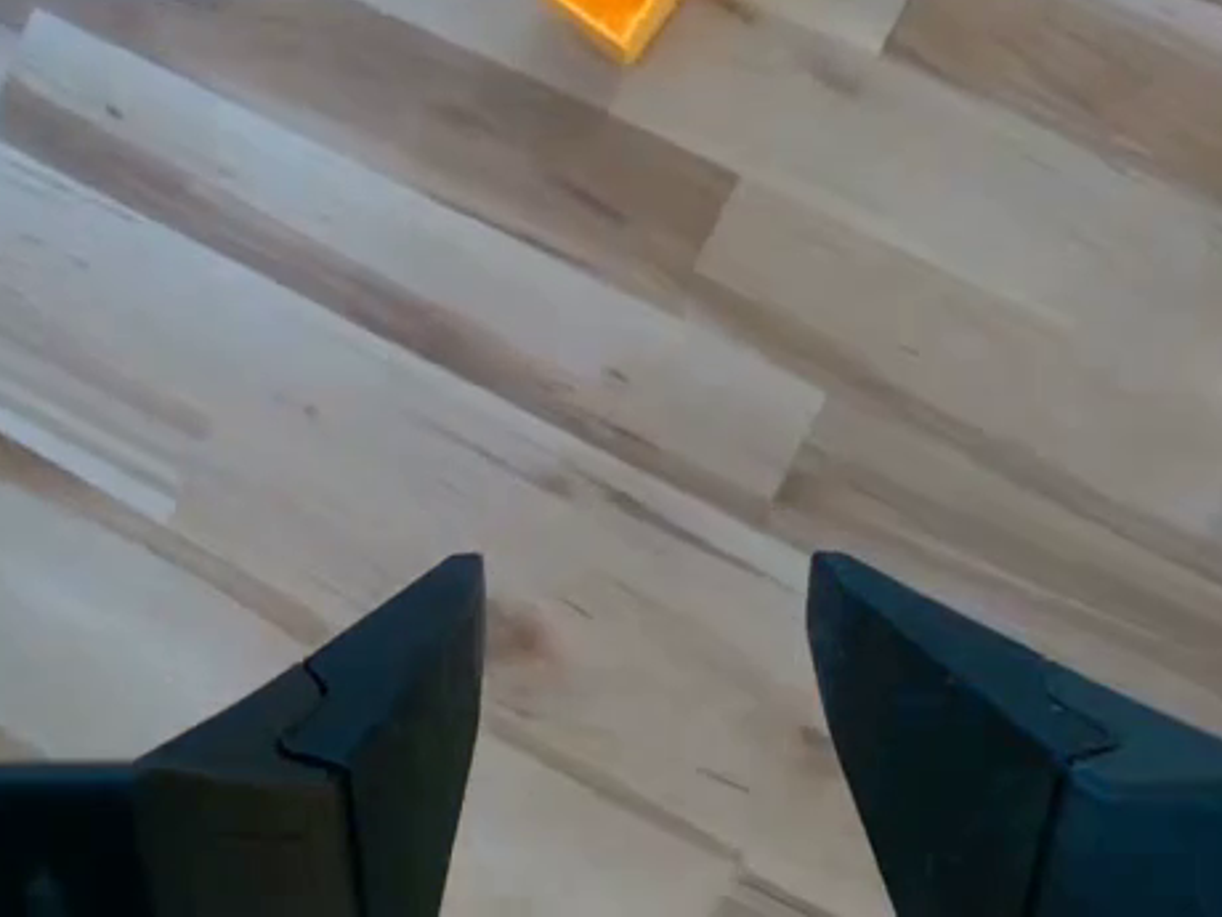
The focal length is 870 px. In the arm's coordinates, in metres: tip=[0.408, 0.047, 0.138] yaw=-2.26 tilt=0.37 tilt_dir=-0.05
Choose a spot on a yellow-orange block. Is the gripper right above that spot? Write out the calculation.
Yellow-orange block: pixel (614, 11)
Where the gripper would land: (724, 473)
Error right in the image ≈ -0.029 m
Error up in the image ≈ 0.123 m
Image right, in the arm's axes = (cos(yaw), sin(yaw)) = (cos(-2.26), sin(-2.26)) = (-0.636, -0.772)
Image up, in the arm's axes = (-sin(yaw), cos(yaw)) = (0.772, -0.636)
Move = error right × image right + error up × image up = -0.029 × (-0.636, -0.772) + 0.123 × (0.772, -0.636) = (0.113, -0.056) m
Goal = tip + move = (0.408, 0.047) + (0.113, -0.056) = (0.521, -0.009) m
Distance to move = √(0.113² + (-0.056)²) = 0.126 m
Lined up (within 0.02 m)? 0.126 ≥ 0.02, so no
